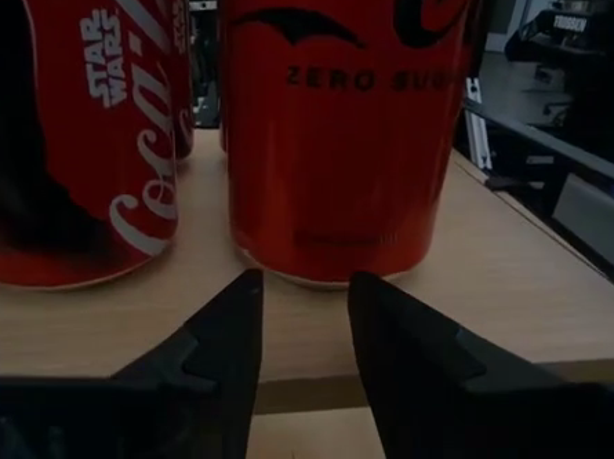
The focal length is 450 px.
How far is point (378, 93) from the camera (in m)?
0.102
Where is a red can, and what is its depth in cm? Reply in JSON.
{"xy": [351, 33], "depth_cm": 9.7}
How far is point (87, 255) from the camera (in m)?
0.122
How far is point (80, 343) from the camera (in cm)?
11.2
